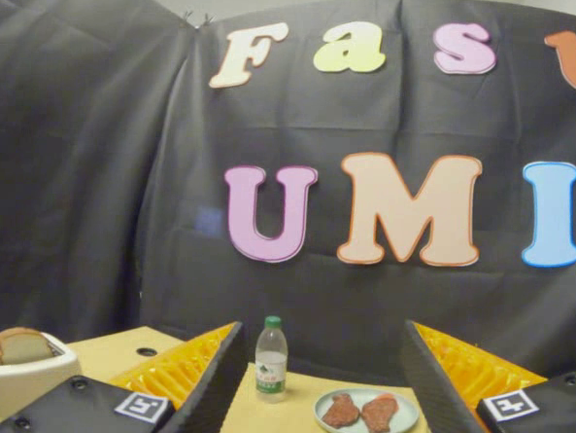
Prompt: Which one's nearer, the point at (x=229, y=67) or the point at (x=274, y=345)?
Response: the point at (x=274, y=345)

Prompt: What distance separates the point at (x=159, y=135) from the camera? A rough figure will do.
Response: roughly 1023 millimeters

Prompt: Tell me the distance from the viewpoint to the point at (x=532, y=138). A rough figure will do.
Response: roughly 600 millimeters

Prompt: Is the point at (x=319, y=111) less than 2000 millimeters out from the lens?
Response: yes

Prompt: Please determine how far apart the point at (x=319, y=111) and the point at (x=491, y=393) are. A rough figure will do.
Response: roughly 851 millimeters

